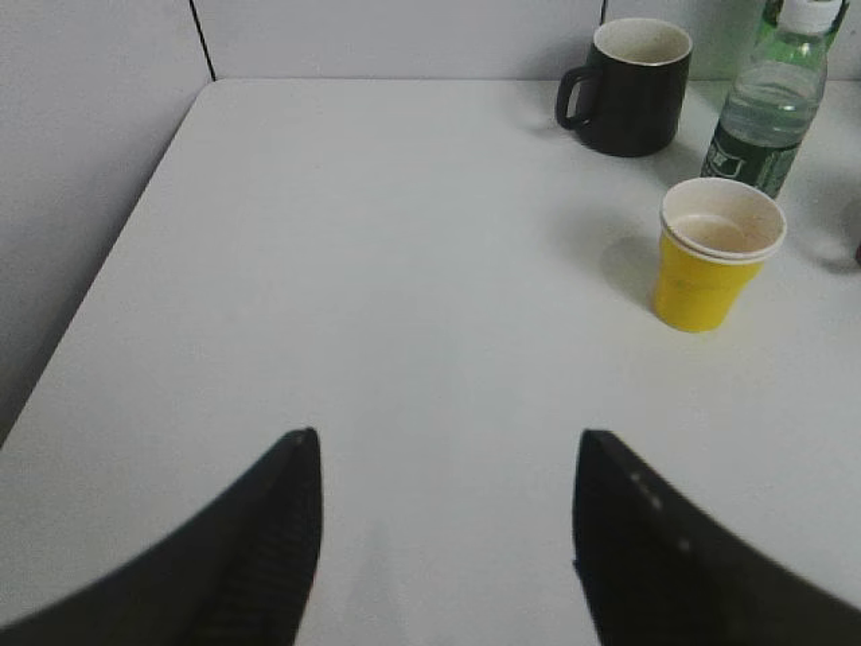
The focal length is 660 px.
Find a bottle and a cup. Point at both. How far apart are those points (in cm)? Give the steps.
Bottle: pixel (775, 94), depth ~ 44.8 cm
Cup: pixel (632, 80), depth ~ 53.4 cm
Gap in the image plane ~ 7.9 cm
Depth gap = 53.4 - 44.8 = 8.6 cm
Straight-line distance = sqrt(gap in the image plane**2 + depth gap**2) = sqrt(7.9**2 + 8.6**2) = 11.7 cm
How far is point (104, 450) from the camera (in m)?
0.392
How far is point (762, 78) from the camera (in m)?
0.451
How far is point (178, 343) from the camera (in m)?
0.446
